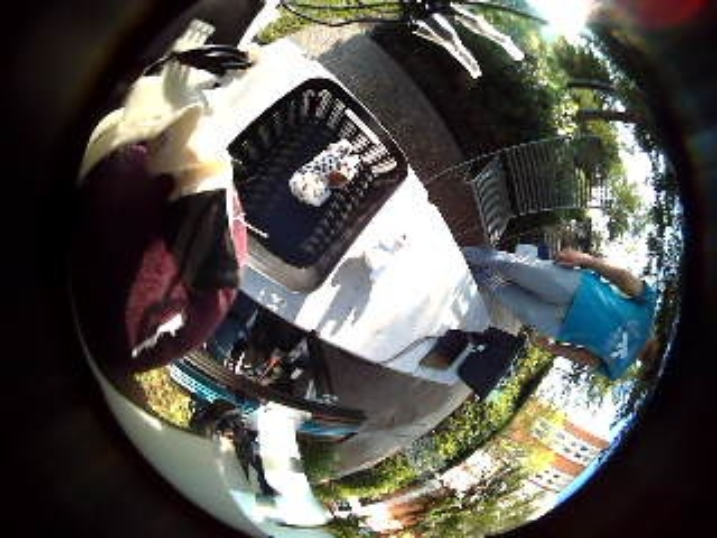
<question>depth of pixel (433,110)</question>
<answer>1.045 m</answer>
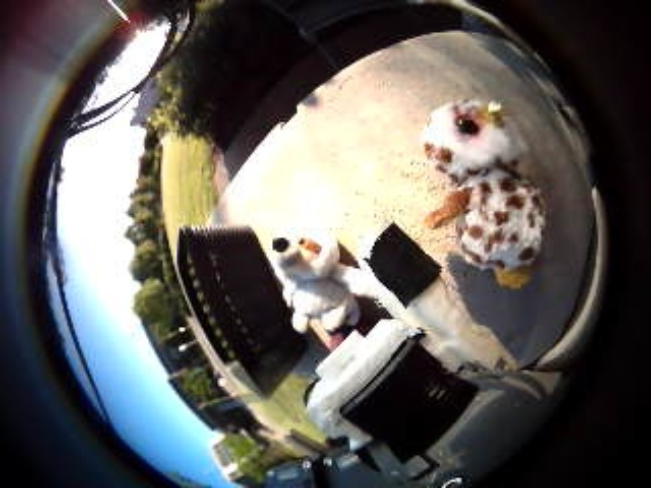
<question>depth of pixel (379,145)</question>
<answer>0.161 m</answer>
